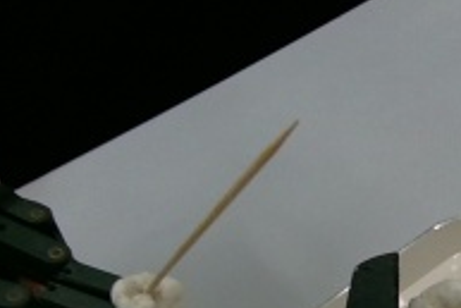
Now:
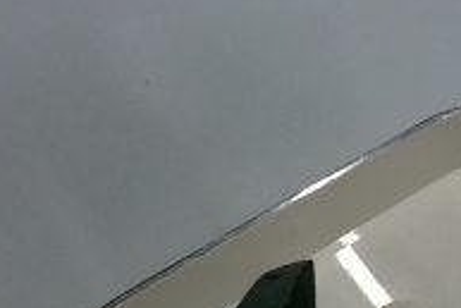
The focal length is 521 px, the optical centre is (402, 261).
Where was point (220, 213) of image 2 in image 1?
[318, 301]
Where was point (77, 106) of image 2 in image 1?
[229, 259]
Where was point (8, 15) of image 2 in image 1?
[186, 214]
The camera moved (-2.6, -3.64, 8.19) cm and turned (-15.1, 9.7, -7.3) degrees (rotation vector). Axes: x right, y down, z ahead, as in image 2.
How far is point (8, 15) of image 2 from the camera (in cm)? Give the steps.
Match in image 1: (186, 214)
Lens distortion: too large to triangulate
Depth ≈ 20.5 cm
